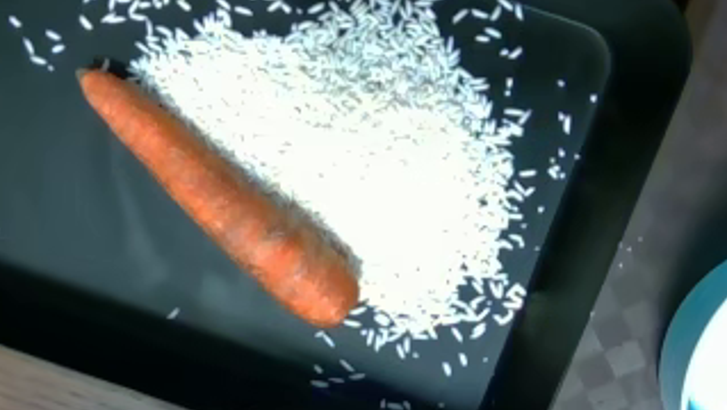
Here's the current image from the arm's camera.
How far is the orange carrot @ 215,224 located from the black tray @ 19,92?
A: 9.8 cm
B: 42.7 cm
C: 16.0 cm
D: 26.1 cm

A

If I'm looking through this camera, how far away is the orange carrot @ 215,224?
A: 58.4 cm
B: 26.6 cm

B

the depth at the black tray @ 19,92?
A: 27.8 cm
B: 57.0 cm
C: 238.9 cm
D: 116.7 cm

A

Depth reading at pixel 463,153?
A: 61.2 cm
B: 28.8 cm

B

